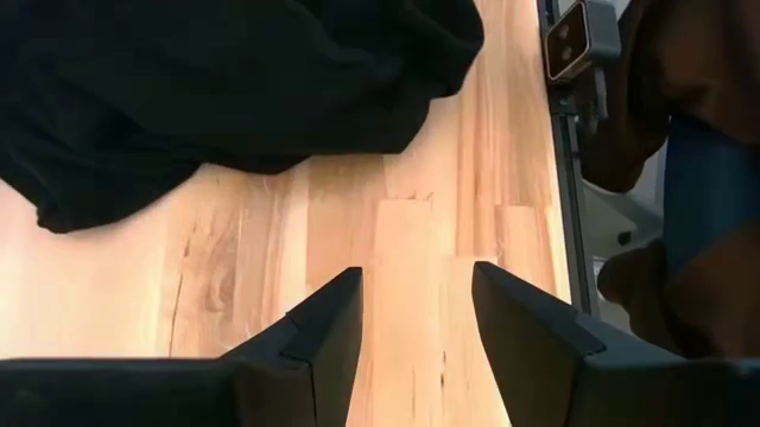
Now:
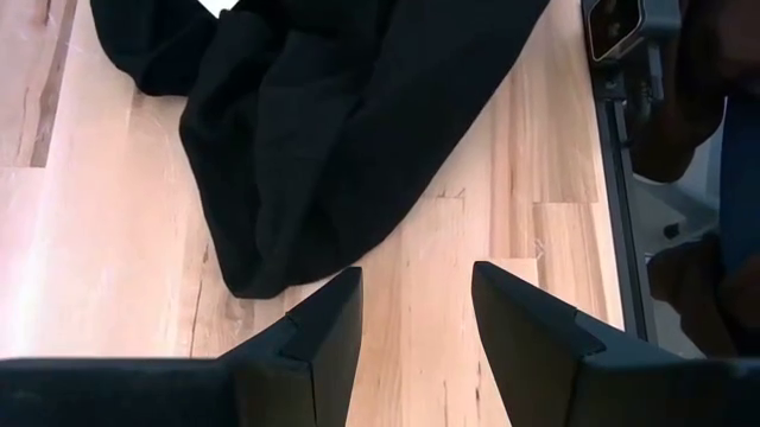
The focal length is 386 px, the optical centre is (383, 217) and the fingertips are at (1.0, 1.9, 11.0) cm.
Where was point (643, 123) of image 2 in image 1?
[590, 137]
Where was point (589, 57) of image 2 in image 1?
[546, 76]
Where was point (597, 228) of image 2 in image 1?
[551, 230]
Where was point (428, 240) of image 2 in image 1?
[399, 240]
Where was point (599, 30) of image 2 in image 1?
[554, 52]
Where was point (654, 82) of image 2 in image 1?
[600, 101]
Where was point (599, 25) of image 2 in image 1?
[554, 48]
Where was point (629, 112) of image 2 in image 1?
[580, 126]
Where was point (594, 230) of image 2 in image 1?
[548, 232]
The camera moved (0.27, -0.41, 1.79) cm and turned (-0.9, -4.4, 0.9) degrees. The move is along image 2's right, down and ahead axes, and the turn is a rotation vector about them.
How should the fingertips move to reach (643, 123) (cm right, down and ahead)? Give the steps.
Match in image 1: (590, 137)
Lens distortion: small
Without the rotation = (590, 137) rotated by (0.9, 4.4, -0.9) degrees = (629, 123)
Shift in x = 629 - 643 = -14 px
Pixels from centre = 629 - 383 = 246 px
Depth = (focal length * move right - pixels from centre * move ahead) / shift = (386 * 0.27 - 246 * 1.79) / (-14) = (104.22 - 440.34) / (-14) = -336.12 / (-14) = 24.0 cm
Right of the camera ~ 16.4 cm
Down from the camera ~ -5.9 cm
Offset = (right, down, depth) - fingertips = (16.4, -5.9, 24.0) - (1.0, 1.9, 11.0) = (15.4, -7.8, 13.0) cm
Between the fingers? no
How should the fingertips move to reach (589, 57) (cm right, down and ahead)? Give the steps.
Match in image 1: (546, 76)
Lens distortion: small
Without the rotation = (546, 76) rotated by (0.9, 4.4, -0.9) degrees = (581, 61)
Shift in x = 581 - 589 = -8 px, too small to triangulate
Depth ~ 27.5 cm
Right of the camera ~ 14.9 cm
Down from the camera ~ -11.5 cm
Offset = (right, down, depth) - fingertips = (14.9, -11.5, 27.5) - (1.0, 1.9, 11.0) = (13.9, -13.4, 16.5) cm
Between the fingers? no
